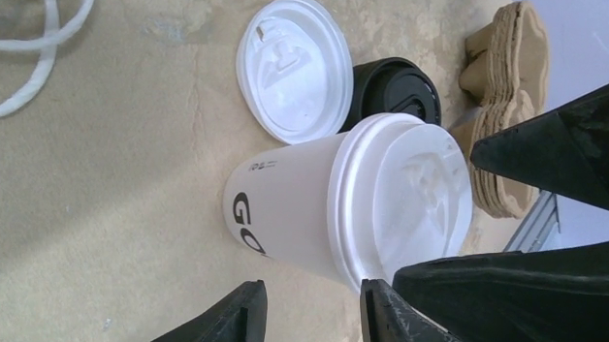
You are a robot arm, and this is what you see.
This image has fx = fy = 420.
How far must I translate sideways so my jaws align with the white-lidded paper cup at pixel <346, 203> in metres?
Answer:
0.012 meters right
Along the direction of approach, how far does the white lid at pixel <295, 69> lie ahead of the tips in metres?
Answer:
0.175 meters
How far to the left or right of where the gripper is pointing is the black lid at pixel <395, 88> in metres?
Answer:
0.049 meters right
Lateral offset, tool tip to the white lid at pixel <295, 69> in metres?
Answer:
0.019 meters left
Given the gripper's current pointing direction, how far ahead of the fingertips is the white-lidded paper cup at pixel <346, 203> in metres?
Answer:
0.033 meters
